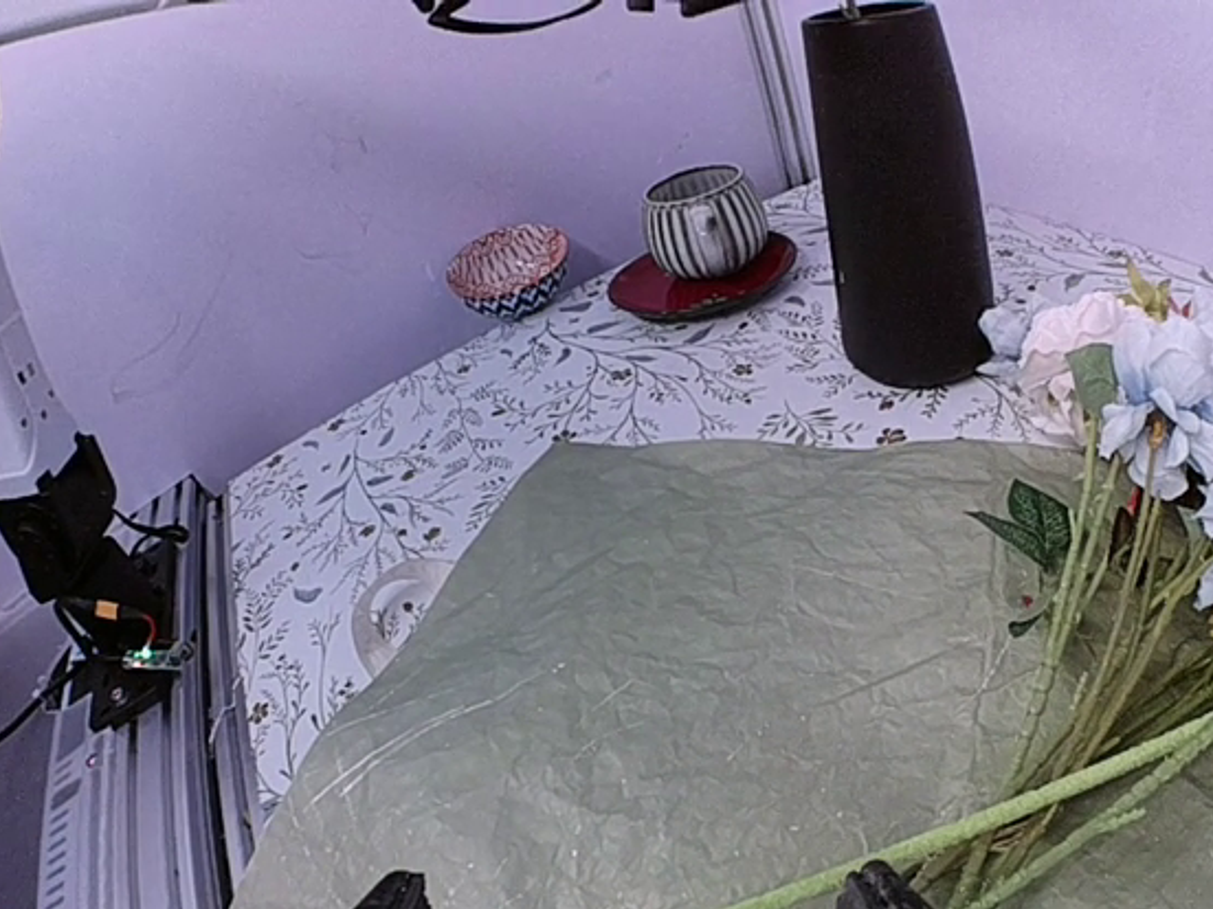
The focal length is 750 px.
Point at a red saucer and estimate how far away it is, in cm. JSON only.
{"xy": [644, 290], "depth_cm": 59.1}
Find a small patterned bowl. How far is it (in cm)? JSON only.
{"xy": [506, 273], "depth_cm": 64.5}
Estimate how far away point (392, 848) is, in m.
0.267
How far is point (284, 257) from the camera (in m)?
0.601
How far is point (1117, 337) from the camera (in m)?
0.247
